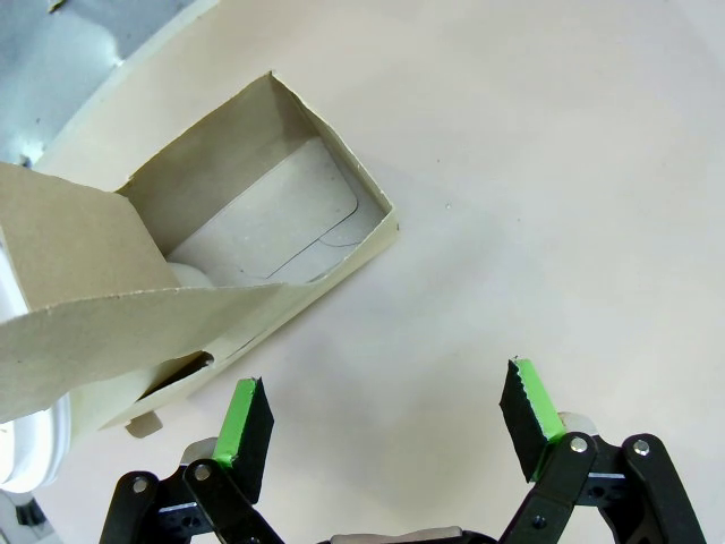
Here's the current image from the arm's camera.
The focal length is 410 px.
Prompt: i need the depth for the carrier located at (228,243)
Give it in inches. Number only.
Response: 10

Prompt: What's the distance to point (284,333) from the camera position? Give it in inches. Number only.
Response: 10

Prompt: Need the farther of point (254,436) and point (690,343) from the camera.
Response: point (690,343)

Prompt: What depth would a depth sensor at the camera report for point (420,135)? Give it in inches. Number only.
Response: 10

